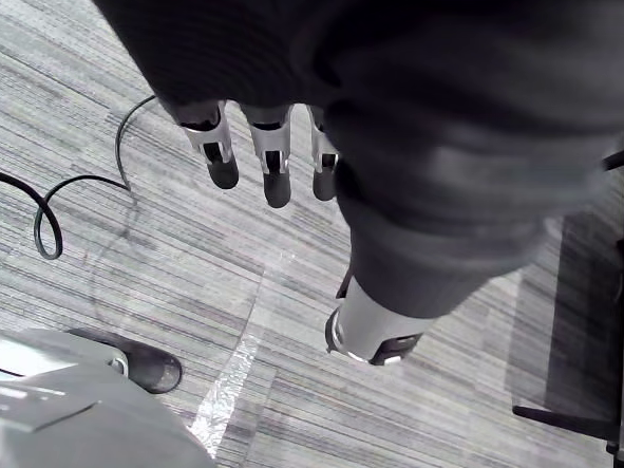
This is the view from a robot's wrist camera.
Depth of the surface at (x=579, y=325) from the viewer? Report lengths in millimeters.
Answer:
976
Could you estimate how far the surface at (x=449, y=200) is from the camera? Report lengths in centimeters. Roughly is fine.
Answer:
7
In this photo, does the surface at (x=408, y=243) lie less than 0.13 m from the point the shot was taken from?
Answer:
yes
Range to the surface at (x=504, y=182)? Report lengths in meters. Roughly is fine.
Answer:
0.06
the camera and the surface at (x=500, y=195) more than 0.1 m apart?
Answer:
no
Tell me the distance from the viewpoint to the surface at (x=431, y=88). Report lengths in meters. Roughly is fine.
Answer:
0.05
